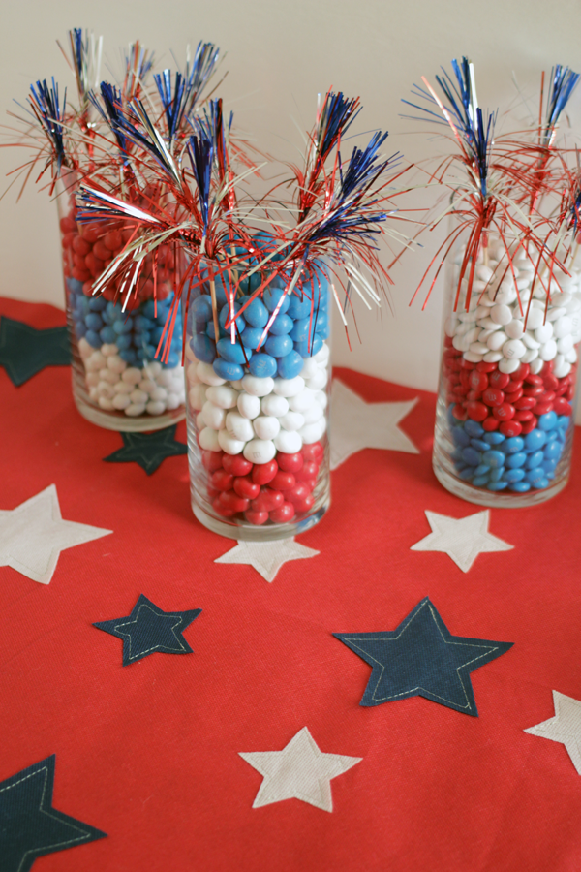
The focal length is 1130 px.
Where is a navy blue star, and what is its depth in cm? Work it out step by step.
Pixel: (422, 661)
Opposite edges: (333, 634), (504, 653)
Span in the image = √((504 - 333)² + (653 - 634)²) = 172 px
Real span ≈ 9.0 cm
Depth = focal length × real span / span in the image = 1130 × 9.0 / 172 = 59.1 cm
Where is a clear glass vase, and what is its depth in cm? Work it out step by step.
Pixel: (259, 408)
Opposite edges: (258, 540), (259, 274)
Span in the image = √((259 - 258)² + (540 - 274)²) = 266 px
Real span ≈ 15.2 cm
Depth = focal length × real span / span in the image = 1130 × 15.2 / 266 = 64.6 cm
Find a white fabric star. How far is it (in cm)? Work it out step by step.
Pixel: (298, 772)
Opposite edges: (260, 774), (360, 761)
Span in the image = √((360 - 260)² + (774 - 761)²) = 101 px
Real span ≈ 4.8 cm
Depth = focal length × real span / span in the image = 1130 × 4.8 / 101 = 53.7 cm
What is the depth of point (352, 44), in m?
0.742
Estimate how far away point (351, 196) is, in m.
0.581
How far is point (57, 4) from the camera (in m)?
0.831
